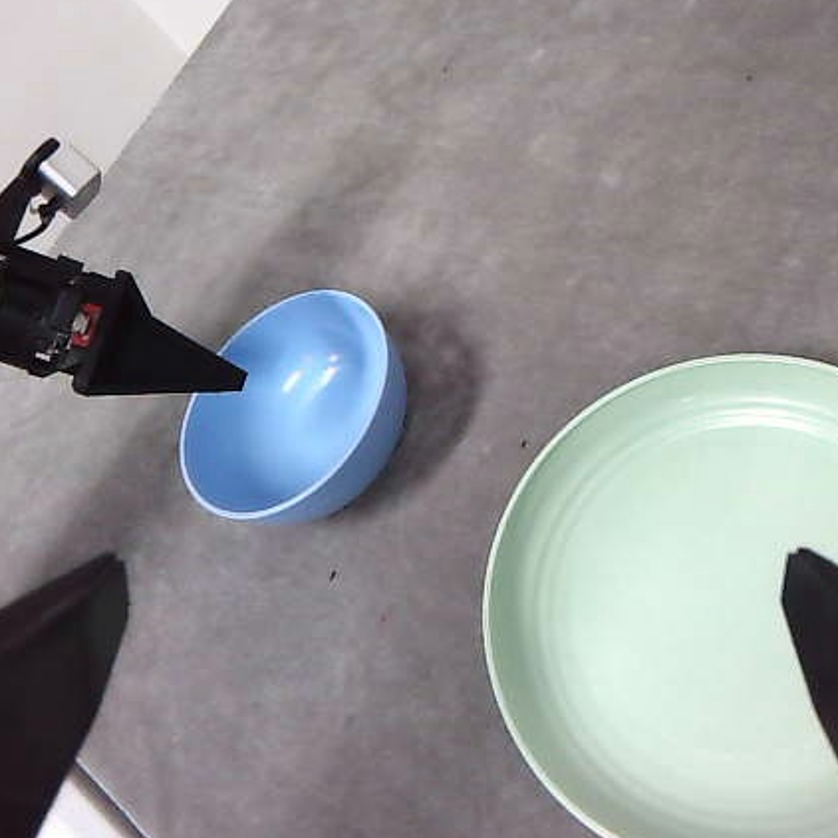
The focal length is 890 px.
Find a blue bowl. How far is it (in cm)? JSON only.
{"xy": [282, 451], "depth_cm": 51.7}
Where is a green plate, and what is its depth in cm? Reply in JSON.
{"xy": [648, 684], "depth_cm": 35.6}
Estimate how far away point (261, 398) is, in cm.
52.9
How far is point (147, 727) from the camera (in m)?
0.476
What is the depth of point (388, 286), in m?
0.560
